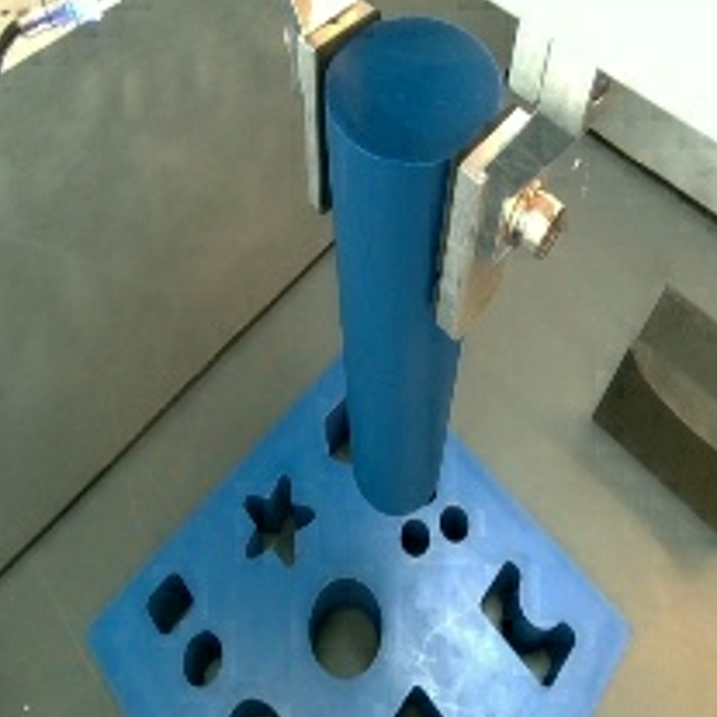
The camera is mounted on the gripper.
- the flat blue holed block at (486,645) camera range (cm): 32
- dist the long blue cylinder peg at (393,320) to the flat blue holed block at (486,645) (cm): 23
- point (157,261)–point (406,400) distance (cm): 31
